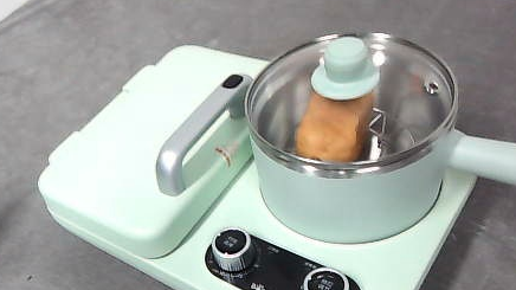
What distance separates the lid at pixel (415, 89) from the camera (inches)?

16.6 inches

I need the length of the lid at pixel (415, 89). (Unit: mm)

155 millimetres

